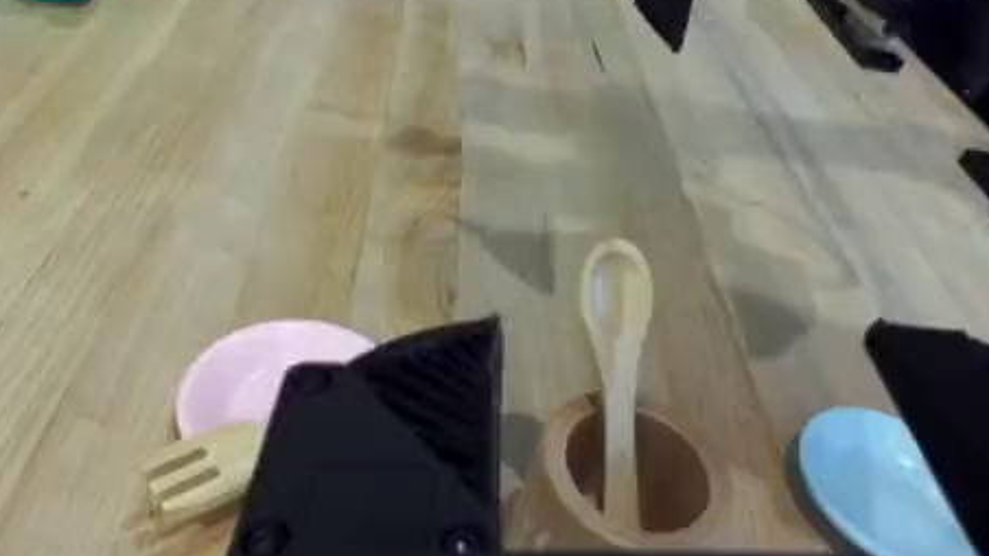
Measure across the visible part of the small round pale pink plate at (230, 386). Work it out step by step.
Actual span ≈ 6.8 cm
Edge pixels: (177, 426), (324, 323)
Span in the image = √((324 - 177)² + (426 - 323)²) = 179 px
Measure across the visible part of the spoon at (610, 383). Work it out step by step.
Actual span ≈ 7.7 cm
Edge pixels: (604, 491), (620, 240)
Span in the image = √((620 - 604)² + (491 - 240)²) = 252 px
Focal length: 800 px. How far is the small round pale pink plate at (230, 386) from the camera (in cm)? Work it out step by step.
Distance from the camera = focal length · actual span / span in the image = 800 · 6.8 / 179 = 30.4 cm
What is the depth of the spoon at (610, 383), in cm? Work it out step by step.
Distance from the camera = focal length · actual span / span in the image = 800 · 7.7 / 252 = 24.4 cm
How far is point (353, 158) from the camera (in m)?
0.426
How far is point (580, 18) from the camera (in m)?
0.660
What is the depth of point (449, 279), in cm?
36.8
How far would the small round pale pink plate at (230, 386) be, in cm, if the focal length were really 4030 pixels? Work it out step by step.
Distance from the camera = focal length · actual span / span in the image = 4030 · 6.8 / 179 = 153.1 cm
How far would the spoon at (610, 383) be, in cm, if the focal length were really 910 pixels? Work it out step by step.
Distance from the camera = focal length · actual span / span in the image = 910 · 7.7 / 252 = 27.8 cm
